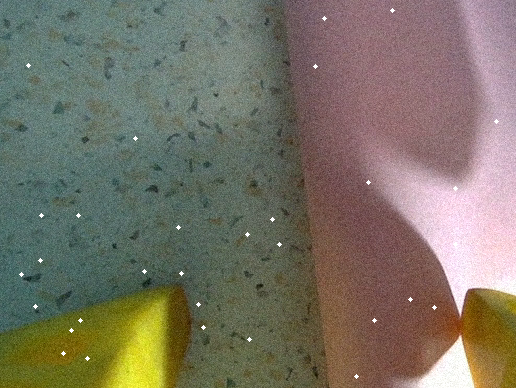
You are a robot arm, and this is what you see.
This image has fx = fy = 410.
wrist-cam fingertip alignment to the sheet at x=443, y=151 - Right by 2.9 cm, up by 2.9 cm.
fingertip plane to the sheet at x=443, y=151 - 2.4 cm.
